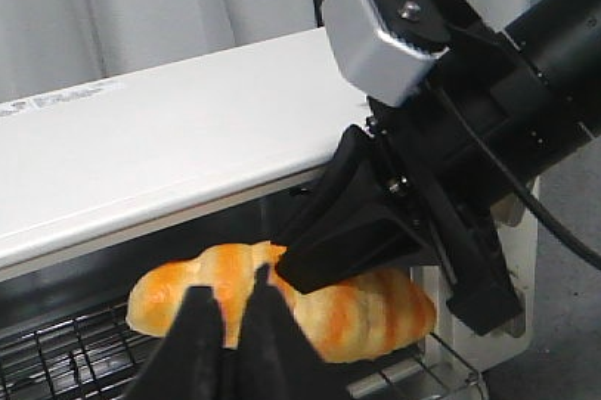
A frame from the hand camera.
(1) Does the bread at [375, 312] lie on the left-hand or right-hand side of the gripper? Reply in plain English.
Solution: To center on the bread at [375, 312], the arm must translate right.
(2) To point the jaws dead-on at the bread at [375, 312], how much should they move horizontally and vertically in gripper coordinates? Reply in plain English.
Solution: To line the gripper up with the bread at [375, 312] in its own frame, it should move 67 millimetres to the right and 117 millimetres down.
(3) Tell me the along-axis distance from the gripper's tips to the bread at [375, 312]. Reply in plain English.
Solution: The gripper's remaining advance to be level with the bread at [375, 312] is 178 millimetres.
